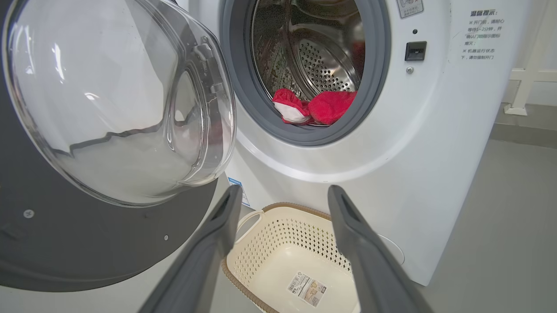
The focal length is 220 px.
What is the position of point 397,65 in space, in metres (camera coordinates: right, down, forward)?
(0.158, -0.120, 0.295)

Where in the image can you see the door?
(115, 108)

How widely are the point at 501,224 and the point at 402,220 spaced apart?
0.41 m

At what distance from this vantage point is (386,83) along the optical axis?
31.4 cm

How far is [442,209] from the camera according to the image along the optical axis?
32.7cm

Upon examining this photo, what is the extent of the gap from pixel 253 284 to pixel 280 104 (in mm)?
451

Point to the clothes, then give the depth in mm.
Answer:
(322, 108), 477 mm

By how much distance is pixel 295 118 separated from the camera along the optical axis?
51.3 cm

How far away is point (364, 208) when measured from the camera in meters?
0.42

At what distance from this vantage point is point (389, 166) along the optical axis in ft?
1.14

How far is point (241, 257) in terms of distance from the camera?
1.643ft

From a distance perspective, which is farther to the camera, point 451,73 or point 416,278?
point 416,278

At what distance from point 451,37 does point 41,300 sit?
111.1cm

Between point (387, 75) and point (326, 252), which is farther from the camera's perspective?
point (326, 252)

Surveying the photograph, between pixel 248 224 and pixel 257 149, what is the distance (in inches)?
7.58

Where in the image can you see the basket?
[278,236]

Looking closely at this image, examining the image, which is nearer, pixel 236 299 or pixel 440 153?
pixel 440 153

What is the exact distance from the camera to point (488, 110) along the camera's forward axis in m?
0.24

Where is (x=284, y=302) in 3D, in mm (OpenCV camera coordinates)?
(14, 340, 475)

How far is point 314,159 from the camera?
0.47 meters
